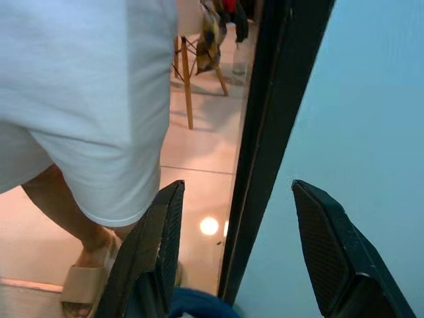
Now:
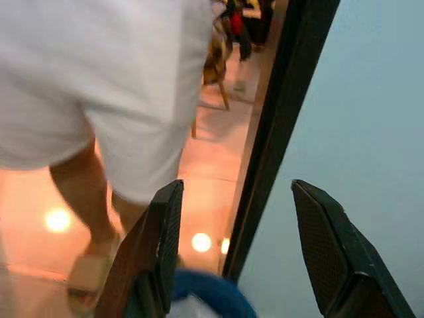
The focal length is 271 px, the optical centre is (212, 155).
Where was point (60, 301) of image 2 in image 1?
[52, 316]
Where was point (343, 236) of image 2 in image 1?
on the gripper
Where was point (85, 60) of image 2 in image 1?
out of view
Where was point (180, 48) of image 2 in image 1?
[132, 45]
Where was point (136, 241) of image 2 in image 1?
on the gripper
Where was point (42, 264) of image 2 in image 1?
[31, 276]
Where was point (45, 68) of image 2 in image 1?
out of view
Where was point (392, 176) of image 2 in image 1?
out of view
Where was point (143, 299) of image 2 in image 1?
on the gripper
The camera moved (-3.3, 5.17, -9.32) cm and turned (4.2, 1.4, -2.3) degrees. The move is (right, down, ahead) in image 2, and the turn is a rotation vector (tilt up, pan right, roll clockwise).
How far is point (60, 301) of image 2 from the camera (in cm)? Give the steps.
Same point in image 1: (52, 316)
Lens distortion: small
Without the rotation = (52, 316) rotated by (-4.2, -1.4, 2.3) degrees = (28, 340)
Disparity in y = 340 - 301 = 39 px
Pixels from centre = 340 - 155 = 185 px
Depth = (focal length * move down - pixels from centre * move ahead) / disparity = (271 * 5.17 - 185 * (-9.32)) / 39 = (1401.07 - (-1724.2)) / 39 = 3125.27 / 39 = 80.1 cm
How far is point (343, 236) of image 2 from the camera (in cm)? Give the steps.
Same point in image 1: it moves with the camera, so can't triangulate
Estimated depth ~ 7.5 cm
